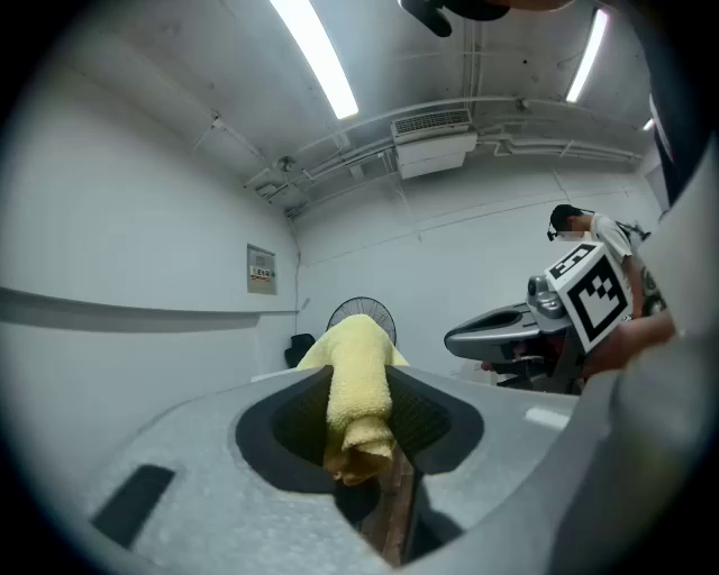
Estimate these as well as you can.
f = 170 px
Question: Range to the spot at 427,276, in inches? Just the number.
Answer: 77.0

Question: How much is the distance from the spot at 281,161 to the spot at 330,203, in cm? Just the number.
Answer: 114.1

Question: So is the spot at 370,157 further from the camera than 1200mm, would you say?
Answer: yes

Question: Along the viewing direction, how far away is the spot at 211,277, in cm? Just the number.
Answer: 119.7

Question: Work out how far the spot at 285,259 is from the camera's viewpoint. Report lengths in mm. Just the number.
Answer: 2304

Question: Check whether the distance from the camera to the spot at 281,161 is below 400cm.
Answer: yes

